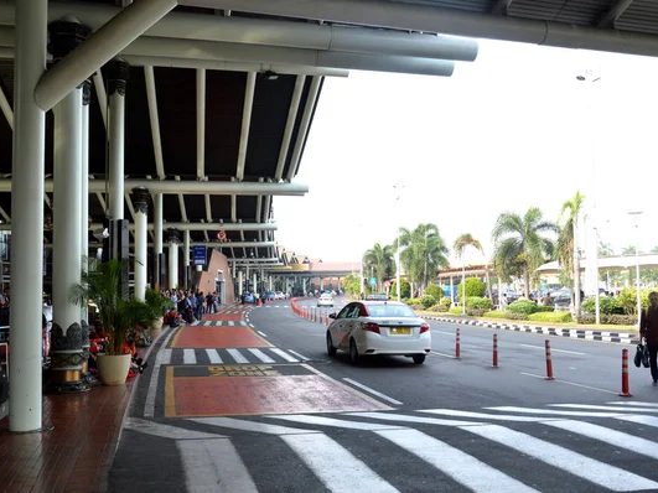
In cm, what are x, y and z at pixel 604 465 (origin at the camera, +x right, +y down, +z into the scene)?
(271, 215, 669)

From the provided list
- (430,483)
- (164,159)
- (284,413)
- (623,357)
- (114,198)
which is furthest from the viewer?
(164,159)

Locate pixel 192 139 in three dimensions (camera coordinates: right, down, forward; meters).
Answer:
(-5.01, -3.94, 24.98)

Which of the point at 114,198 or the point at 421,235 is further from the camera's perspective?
the point at 421,235

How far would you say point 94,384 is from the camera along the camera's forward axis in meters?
11.9

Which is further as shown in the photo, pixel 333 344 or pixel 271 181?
pixel 271 181

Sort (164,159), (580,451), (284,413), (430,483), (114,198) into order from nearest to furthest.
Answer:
(430,483)
(580,451)
(284,413)
(114,198)
(164,159)

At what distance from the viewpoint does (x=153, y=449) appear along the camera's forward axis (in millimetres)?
7553

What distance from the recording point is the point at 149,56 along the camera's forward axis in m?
15.9

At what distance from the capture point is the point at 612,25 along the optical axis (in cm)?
1026

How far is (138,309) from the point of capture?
11.8 m

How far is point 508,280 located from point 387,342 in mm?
28873

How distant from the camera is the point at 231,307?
63.7 m

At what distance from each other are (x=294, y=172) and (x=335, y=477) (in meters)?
22.6

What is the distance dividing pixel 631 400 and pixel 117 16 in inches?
378

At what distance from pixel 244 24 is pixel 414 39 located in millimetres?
3206

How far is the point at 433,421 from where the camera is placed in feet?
29.8

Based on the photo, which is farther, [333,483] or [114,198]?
[114,198]

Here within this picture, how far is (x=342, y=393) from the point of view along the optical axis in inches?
462

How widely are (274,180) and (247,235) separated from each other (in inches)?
1109

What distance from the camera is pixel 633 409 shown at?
1011 centimetres

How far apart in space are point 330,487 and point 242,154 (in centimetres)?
2057

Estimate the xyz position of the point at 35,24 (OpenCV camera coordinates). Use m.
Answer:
(-3.52, -2.67, 8.15)
